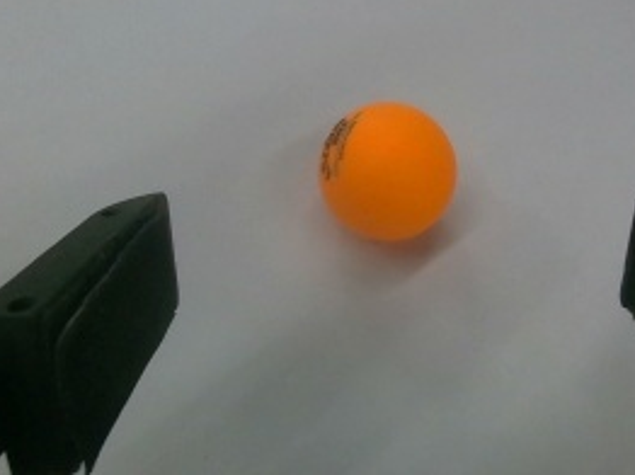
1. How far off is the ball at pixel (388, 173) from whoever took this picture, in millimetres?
138 millimetres or so.
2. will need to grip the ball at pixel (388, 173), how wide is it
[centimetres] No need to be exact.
Something like 4 centimetres.
